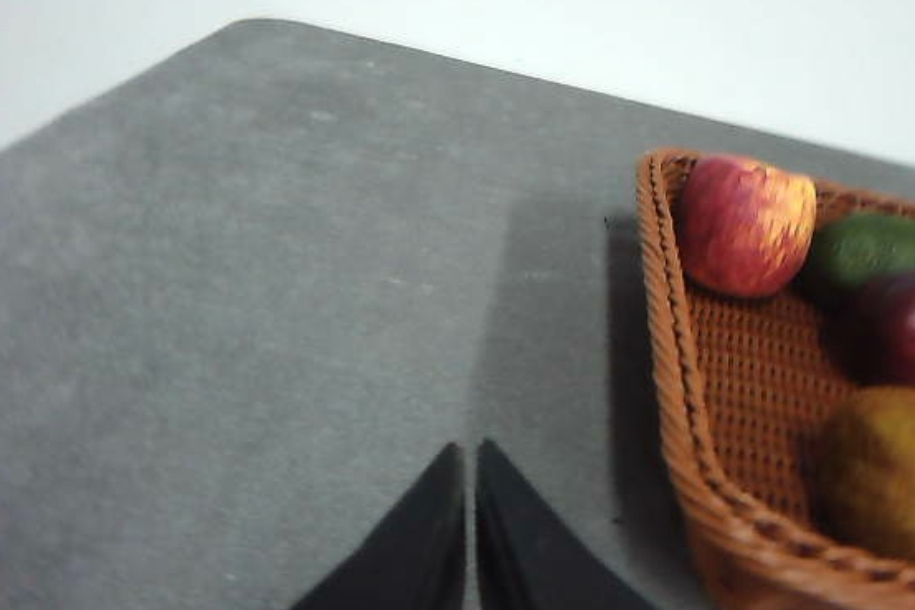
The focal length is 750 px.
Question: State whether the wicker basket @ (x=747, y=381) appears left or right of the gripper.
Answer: Right, as far as I can tell.

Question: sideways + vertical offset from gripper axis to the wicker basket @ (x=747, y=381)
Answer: Move the gripper 12.5 centimeters to the right and 9.1 centimeters down.

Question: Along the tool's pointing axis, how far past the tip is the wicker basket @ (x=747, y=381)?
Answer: 20.1 centimeters in the pointing direction.

